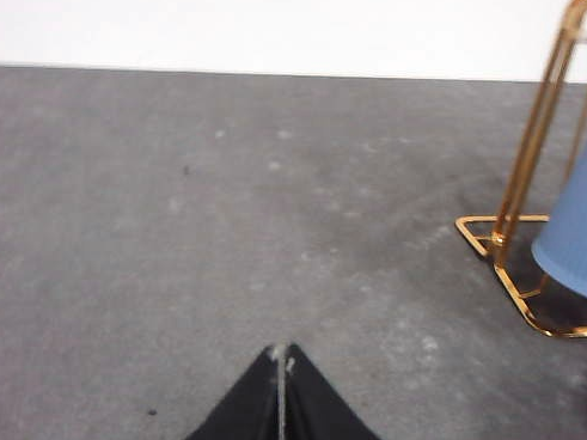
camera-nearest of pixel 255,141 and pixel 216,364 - pixel 216,364
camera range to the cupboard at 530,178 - 33 centimetres
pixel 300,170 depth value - 47 centimetres
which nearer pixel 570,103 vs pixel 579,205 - pixel 579,205
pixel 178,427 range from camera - 24 centimetres
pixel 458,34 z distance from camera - 70 centimetres
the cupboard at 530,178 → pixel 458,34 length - 43 centimetres
